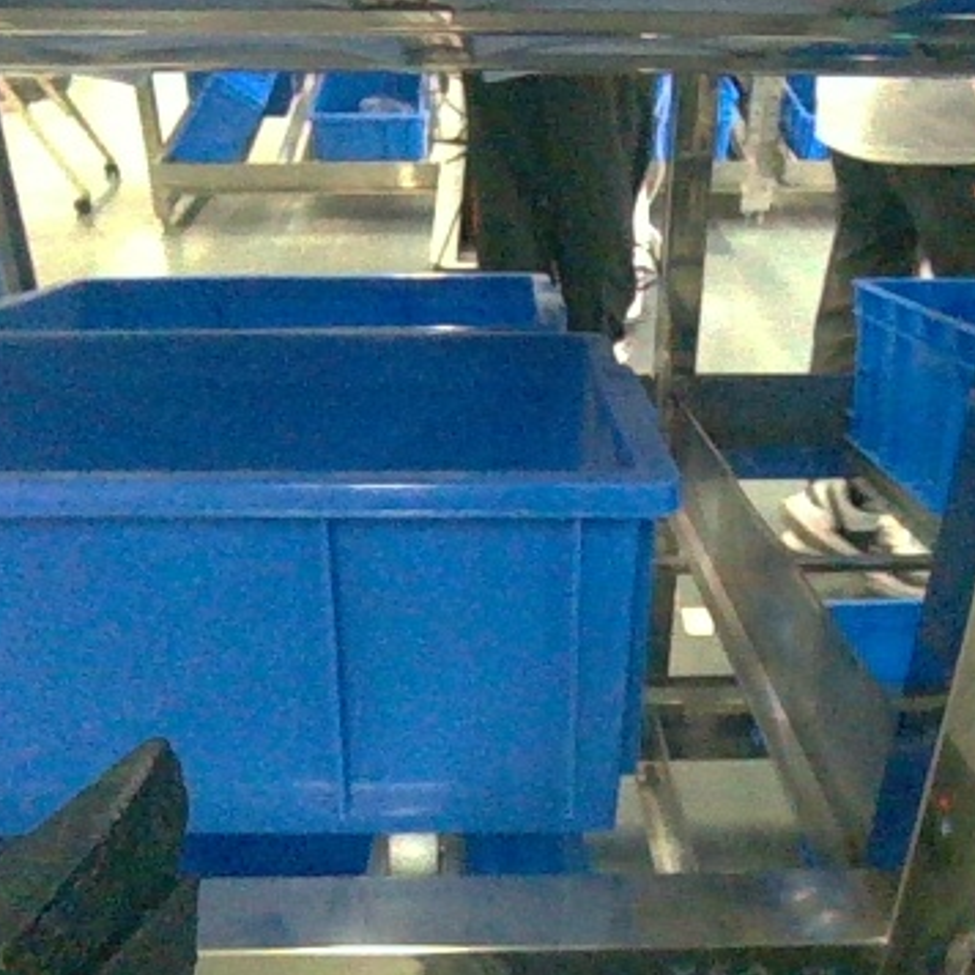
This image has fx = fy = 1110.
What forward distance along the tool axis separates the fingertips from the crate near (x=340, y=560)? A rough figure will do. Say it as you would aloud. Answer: two hundred ninety-four millimetres
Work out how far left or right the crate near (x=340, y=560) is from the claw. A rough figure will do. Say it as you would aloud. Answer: ninety-one millimetres to the left
